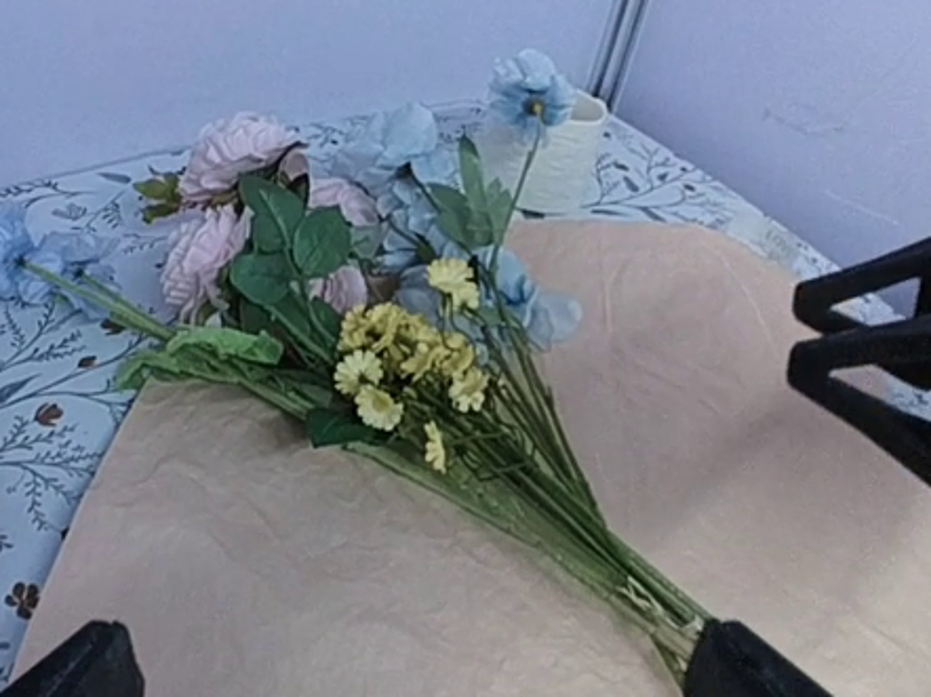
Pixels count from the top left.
Splitting the picture with one vertical line so the pale blue bloom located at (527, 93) and the green leaf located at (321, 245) land on different sides, which side gets the pale blue bloom: left or right?
Right.
If this photo were rotated 90 degrees clockwise, would the pale blue bloom be below or above the green leaf?
Below.
With pixel rows counted downward from the top edge, which has the larger row number, the green leaf or the pale blue bloom?
The green leaf.
